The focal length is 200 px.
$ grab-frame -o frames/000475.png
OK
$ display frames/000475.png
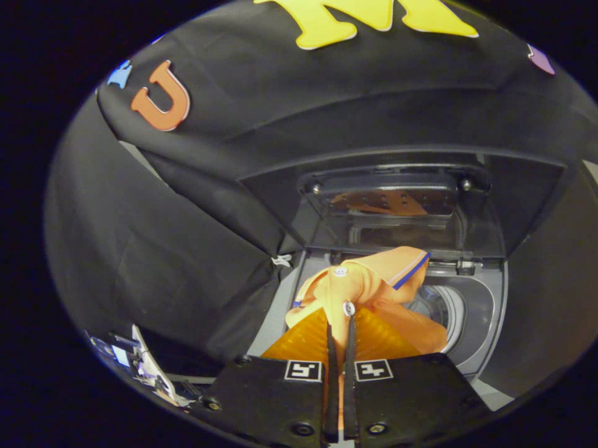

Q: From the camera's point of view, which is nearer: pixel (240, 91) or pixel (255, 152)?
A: Pixel (240, 91).
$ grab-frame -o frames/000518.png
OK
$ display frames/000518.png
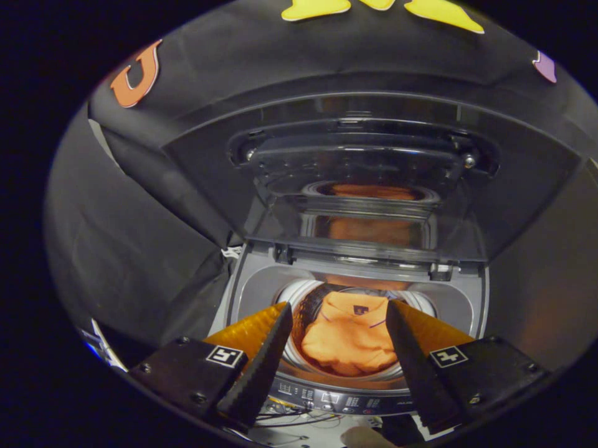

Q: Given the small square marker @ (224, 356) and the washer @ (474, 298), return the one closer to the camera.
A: The small square marker.
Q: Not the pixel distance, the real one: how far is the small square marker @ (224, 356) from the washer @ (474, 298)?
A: About 9.9in.
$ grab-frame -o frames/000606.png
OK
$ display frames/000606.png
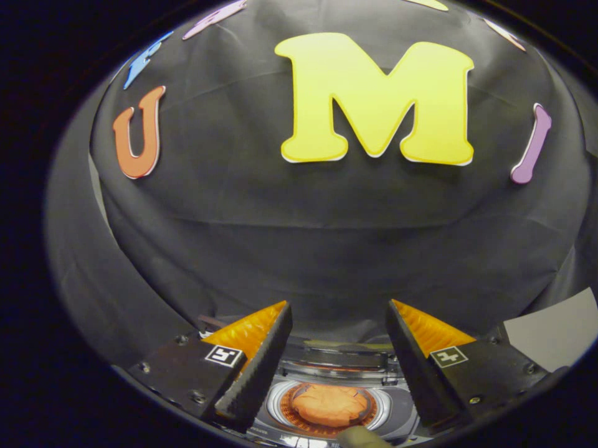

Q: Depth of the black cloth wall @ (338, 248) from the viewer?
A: About 18.4in.
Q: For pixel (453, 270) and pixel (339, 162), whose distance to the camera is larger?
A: Pixel (453, 270).
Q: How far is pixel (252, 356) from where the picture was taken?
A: About 3.1in.
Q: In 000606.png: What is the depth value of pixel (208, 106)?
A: About 12.2in.
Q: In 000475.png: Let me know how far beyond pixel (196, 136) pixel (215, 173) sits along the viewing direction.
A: About 6.8in.
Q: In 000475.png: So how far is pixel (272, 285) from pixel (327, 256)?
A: About 33.6in.
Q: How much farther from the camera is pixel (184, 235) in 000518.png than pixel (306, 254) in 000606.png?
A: 12.9in.
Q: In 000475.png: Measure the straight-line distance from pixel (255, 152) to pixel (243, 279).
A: About 31.6in.
